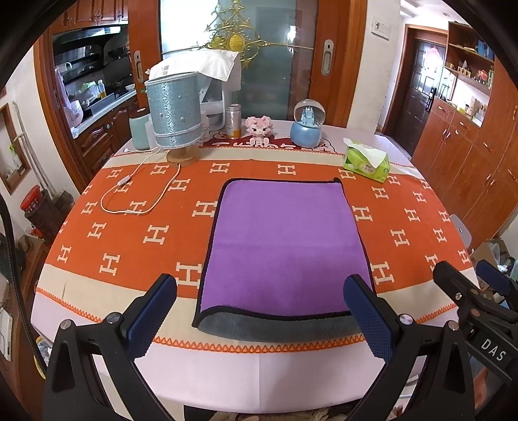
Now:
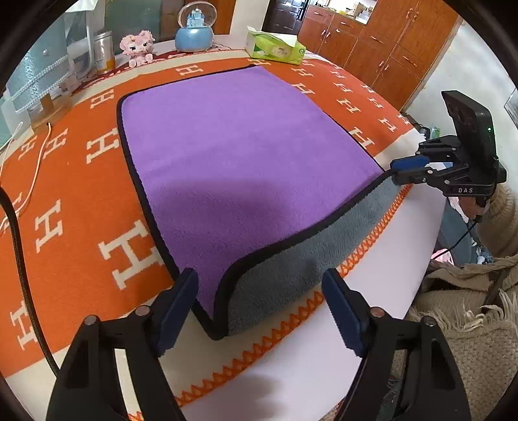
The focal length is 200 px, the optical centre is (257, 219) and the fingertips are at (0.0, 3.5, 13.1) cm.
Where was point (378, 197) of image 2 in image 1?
[339, 322]
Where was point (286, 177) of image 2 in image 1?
[286, 281]
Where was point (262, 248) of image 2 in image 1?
[238, 308]
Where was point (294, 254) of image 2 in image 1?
[251, 320]
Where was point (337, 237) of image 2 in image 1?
[287, 328]
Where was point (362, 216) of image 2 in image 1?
[313, 327]
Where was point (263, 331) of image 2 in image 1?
[220, 342]
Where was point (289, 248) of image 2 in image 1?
[250, 316]
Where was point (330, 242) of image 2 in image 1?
[278, 328]
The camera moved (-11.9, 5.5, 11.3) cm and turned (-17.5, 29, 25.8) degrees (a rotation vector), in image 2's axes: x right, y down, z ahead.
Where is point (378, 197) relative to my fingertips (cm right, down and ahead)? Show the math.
Same point in image 1: (339, 322)
Lens distortion: large, but it mostly cancels out here
Without the rotation = (339, 322) rotated by (17.5, -29, -25.8) degrees = (251, 231)
Disparity in x = 251 - 378 = -127 px
Pixels from centre = 251 - 257 = -6 px
Depth = (focal length * move right - pixels from centre * move ahead) / disparity = (200 * (-11.9) - (-6) * 11.3) / (-127) = (-2380 - (-67.8)) / (-127) = -2312.2 / (-127) = 18.2 cm
Right of the camera ≈ 12.7 cm
Down from the camera ≈ -2.3 cm
From the fingertips = (right, down, depth) - fingertips = (12.7, -2.3, 18.2) - (0.0, 3.5, 13.1) = (12.7, -5.8, 5.1) cm
Between the fingers? no
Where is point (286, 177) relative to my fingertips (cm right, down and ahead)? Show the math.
Same point in image 1: (286, 281)
Lens distortion: small
Without the rotation = (286, 281) rotated by (17.5, -29, -25.8) degrees = (196, 224)
Disparity in x = 196 - 286 = -90 px
Pixels from centre = 196 - 257 = -61 px
Depth = (focal length * move right - pixels from centre * move ahead) / disparity = (200 * (-11.9) - (-61) * 11.3) / (-90) = (-2380 - (-689.3)) / (-90) = -1690.7 / (-90) = 18.8 cm
Right of the camera ≈ 2.8 cm
Down from the camera ≈ -4.1 cm
From the fingertips = (right, down, depth) - fingertips = (2.8, -4.1, 18.8) - (0.0, 3.5, 13.1) = (2.8, -7.6, 5.7) cm
Between the fingers? no
